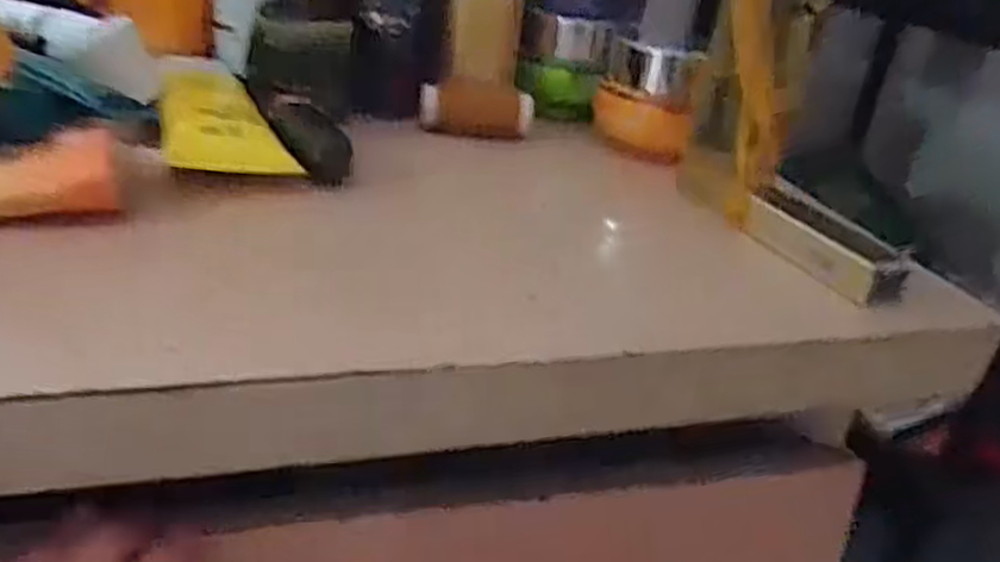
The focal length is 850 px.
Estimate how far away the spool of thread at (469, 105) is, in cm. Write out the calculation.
Endpoints: (419, 102), (534, 113)
Physical span ~ 5.8 cm
Apparent span = sqrt((534 - 419)**2 + (113 - 102)**2) = 116 px
Depth = focal length * physical span / apparent span = 850 * 5.8 / 116 = 42.5 cm
